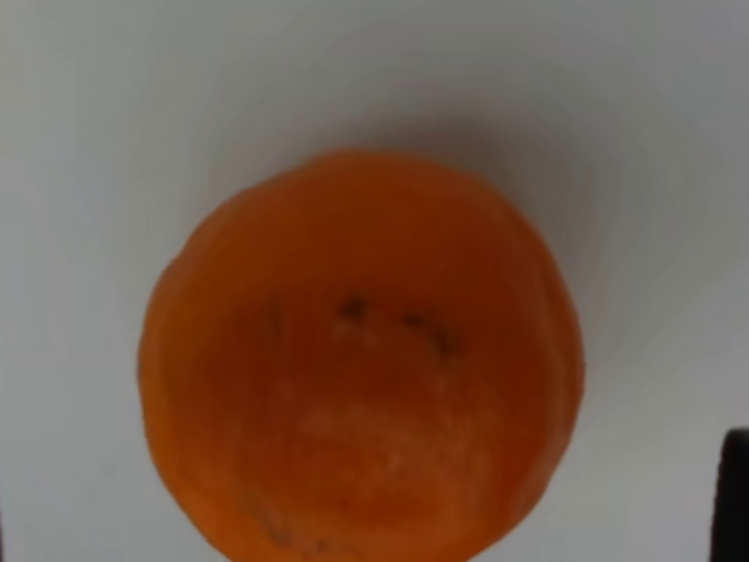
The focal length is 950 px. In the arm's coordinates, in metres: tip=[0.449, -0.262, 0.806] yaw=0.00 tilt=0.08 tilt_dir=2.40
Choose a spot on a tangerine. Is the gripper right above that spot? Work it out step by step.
Tangerine: pixel (361, 370)
Going straight down, the gripper lands at: (363, 381)
Offset right in the image ≈ -0.001 m
Offset up in the image ≈ 0.001 m
Image right, in the arm's axes = (cos(yaw), sin(yaw)) = (cos(0.00), sin(0.00)) = (1.000, 0.000)
Image up, in the arm's axes = (-sin(yaw), cos(yaw)) = (0.000, 1.000)
Move = offset right × image right + offset up × image up = -0.001 × (1.000, 0.000) + 0.001 × (0.000, 1.000) = (-0.001, 0.001) m
New position = tip + move = (0.449, -0.262) + (-0.001, 0.001) = (0.448, -0.261) m
Distance to move = √((-0.001)² + 0.001²) = 0.001 m
Lined up (within 0.02 m)? 0.001 < 0.02, so yes
